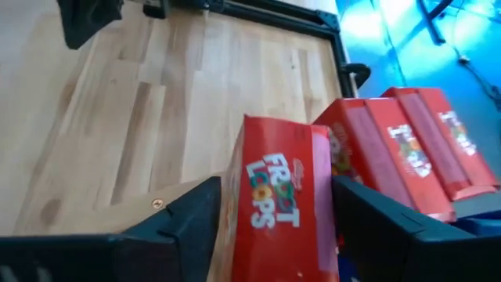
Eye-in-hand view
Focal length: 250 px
[INFO] end effector approach distance the red box at (462, 168): 0.024 meters
[INFO] the red box at (462, 168) left or right of hand: Right
